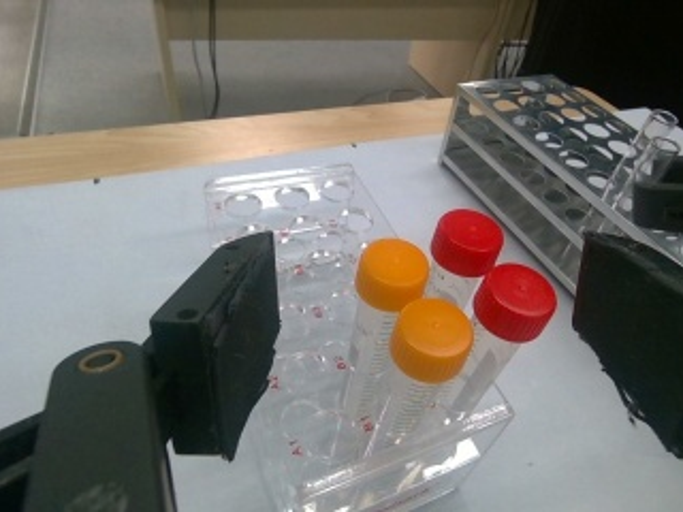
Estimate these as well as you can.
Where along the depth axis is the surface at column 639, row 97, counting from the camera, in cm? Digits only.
112.5
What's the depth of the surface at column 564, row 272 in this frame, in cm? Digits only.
29.4
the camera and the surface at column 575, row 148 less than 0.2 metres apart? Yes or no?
no
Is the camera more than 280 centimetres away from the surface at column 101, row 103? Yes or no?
no
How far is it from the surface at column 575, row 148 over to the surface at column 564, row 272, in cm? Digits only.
8.2
